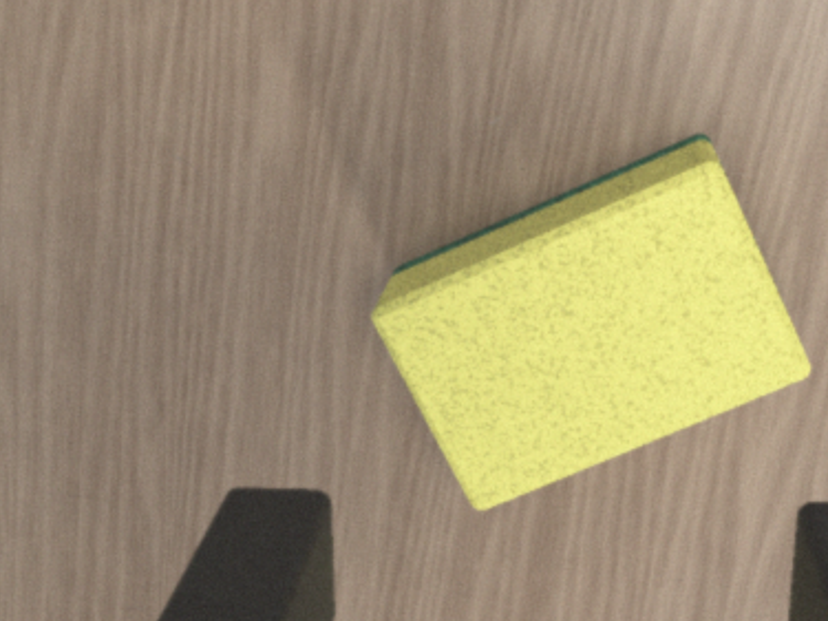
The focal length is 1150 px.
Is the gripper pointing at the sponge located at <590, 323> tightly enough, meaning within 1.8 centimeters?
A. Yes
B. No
B.
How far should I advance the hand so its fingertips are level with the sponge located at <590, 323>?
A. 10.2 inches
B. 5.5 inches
B.
